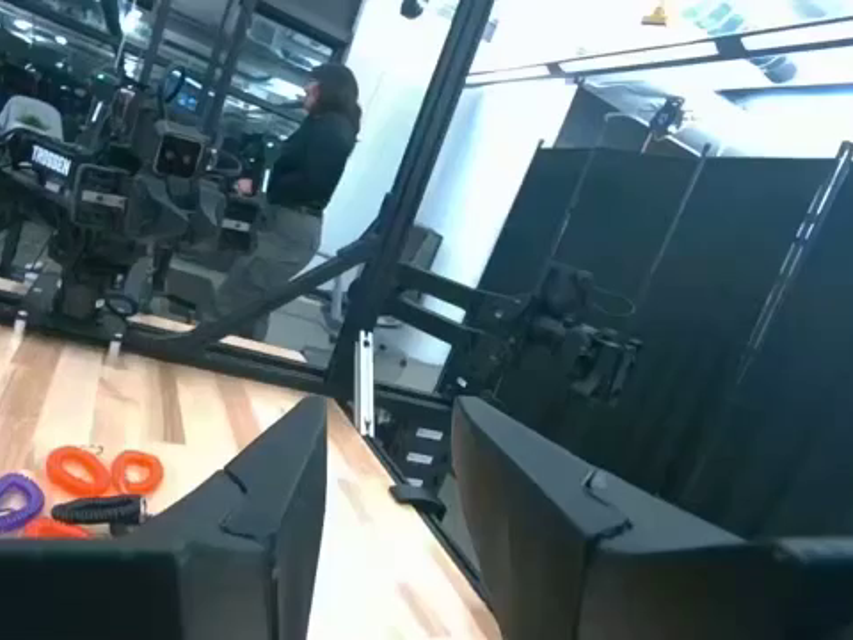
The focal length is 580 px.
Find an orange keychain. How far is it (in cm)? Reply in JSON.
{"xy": [134, 459], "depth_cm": 50.0}
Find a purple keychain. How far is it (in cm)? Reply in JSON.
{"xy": [0, 521], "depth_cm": 37.5}
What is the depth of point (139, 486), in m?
0.464
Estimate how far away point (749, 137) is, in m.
2.865
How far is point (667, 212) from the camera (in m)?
2.296
